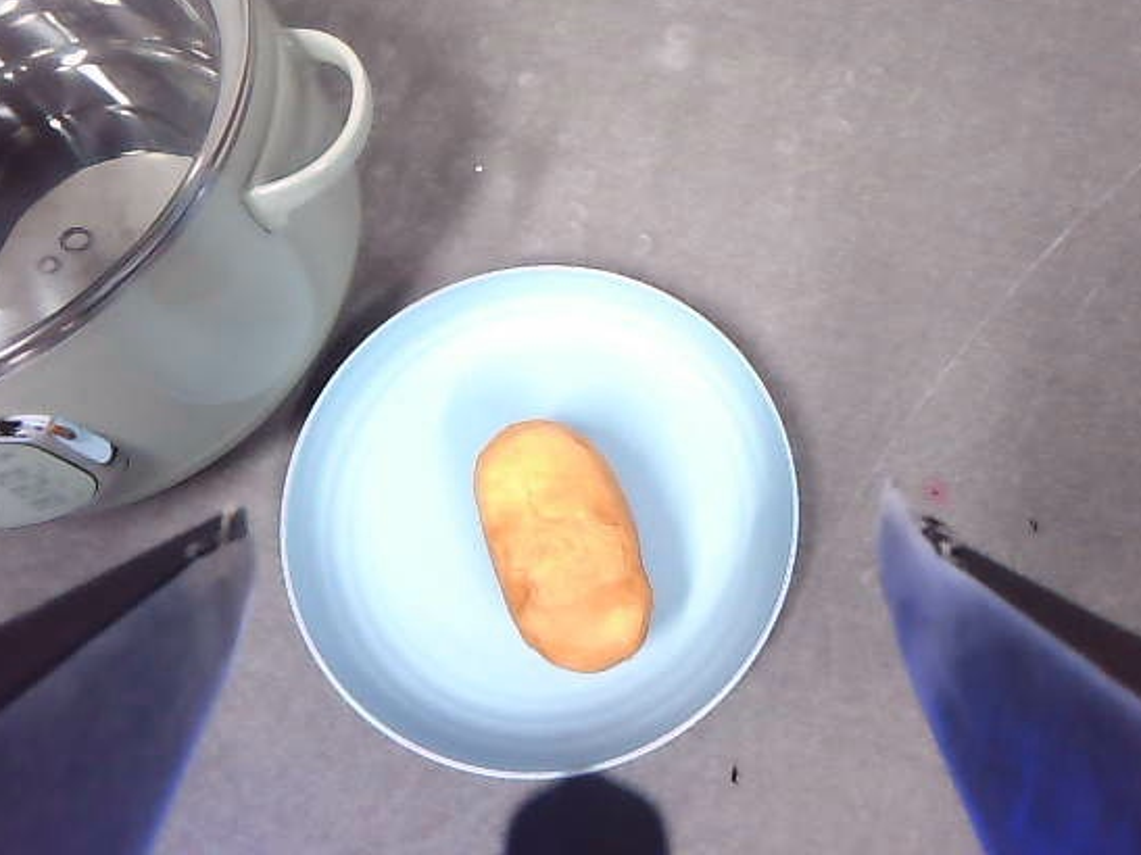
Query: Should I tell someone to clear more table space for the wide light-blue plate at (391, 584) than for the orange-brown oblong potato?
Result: yes
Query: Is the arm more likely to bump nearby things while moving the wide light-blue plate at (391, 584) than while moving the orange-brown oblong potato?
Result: yes
